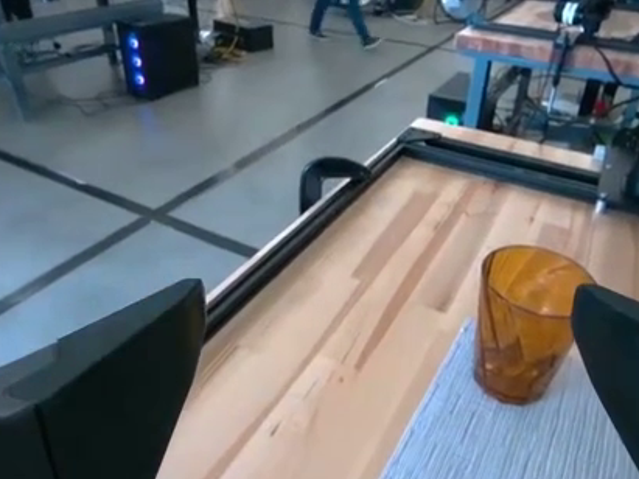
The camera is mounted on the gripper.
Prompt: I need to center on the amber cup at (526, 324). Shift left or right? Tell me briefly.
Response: For the amber cup at (526, 324), it's right.

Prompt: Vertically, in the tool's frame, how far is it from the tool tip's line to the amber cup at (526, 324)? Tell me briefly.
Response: I'd say 14.8 cm down.

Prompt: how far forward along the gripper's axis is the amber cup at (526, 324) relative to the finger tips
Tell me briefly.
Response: 23.7 cm or so.

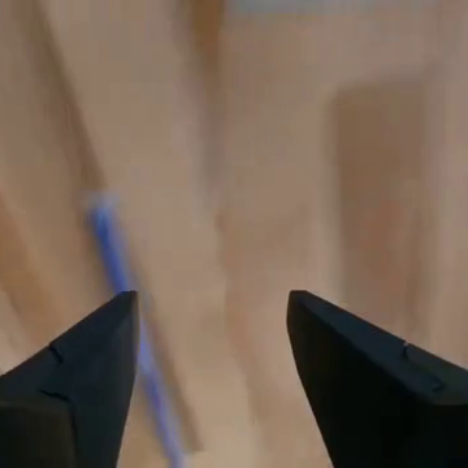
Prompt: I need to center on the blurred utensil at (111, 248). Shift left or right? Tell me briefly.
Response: For the blurred utensil at (111, 248), it's left.

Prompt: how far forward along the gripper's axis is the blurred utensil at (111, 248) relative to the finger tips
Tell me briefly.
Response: 7.1 cm or so.

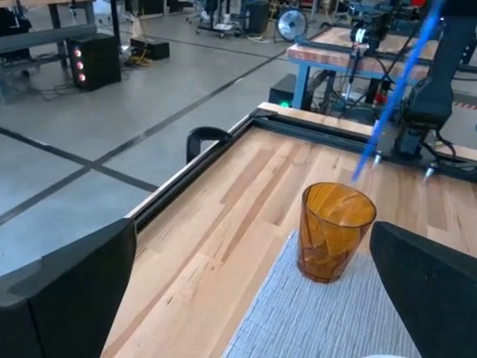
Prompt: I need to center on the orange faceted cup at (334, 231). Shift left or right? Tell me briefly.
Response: For the orange faceted cup at (334, 231), it's right.

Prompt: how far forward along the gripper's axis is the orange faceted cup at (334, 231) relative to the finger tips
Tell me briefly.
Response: 24.0 cm or so.

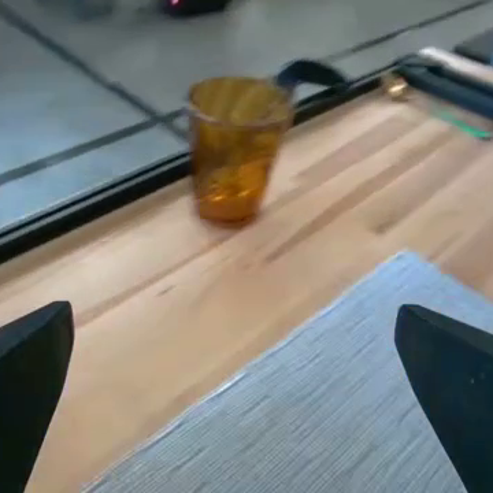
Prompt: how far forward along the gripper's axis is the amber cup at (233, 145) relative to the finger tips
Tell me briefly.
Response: 29.4 cm or so.

